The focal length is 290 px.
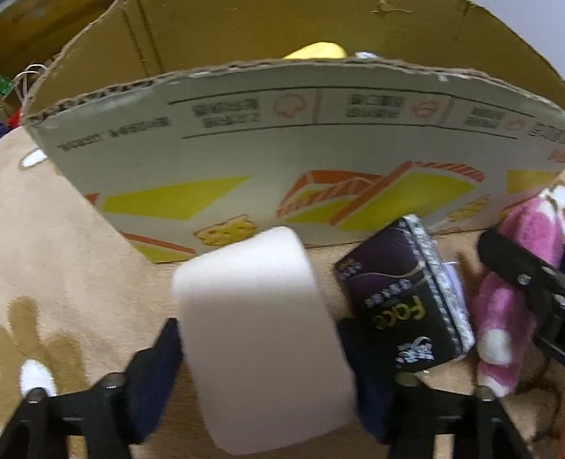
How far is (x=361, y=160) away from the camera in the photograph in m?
0.09

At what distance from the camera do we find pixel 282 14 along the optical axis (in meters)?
0.15

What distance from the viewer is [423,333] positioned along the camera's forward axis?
0.329ft

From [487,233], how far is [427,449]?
113 millimetres

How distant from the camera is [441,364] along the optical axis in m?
0.09

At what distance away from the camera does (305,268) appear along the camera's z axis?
0.09 metres

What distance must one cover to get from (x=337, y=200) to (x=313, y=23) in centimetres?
14.1

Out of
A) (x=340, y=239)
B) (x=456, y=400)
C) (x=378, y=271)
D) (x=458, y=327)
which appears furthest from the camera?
(x=340, y=239)

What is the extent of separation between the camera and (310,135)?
7.6 centimetres

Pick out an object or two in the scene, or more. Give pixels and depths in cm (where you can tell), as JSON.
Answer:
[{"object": "white foam block", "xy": [263, 340], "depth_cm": 8.2}, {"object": "blanket", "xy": [7, 272]}, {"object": "cardboard box", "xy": [309, 156], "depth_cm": 8.4}, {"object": "dark packet", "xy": [407, 303], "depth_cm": 10.6}]

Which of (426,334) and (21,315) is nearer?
(426,334)

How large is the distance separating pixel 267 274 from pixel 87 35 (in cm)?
12.5

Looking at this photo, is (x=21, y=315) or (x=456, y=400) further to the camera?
(x=21, y=315)

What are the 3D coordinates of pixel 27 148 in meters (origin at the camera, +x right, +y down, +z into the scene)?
(-0.253, -0.089, 0.194)

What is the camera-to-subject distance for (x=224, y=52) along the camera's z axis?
0.568ft

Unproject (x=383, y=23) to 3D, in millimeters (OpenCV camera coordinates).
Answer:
(76, -151, 160)

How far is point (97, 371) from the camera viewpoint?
0.12 m

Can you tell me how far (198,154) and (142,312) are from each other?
9.8cm
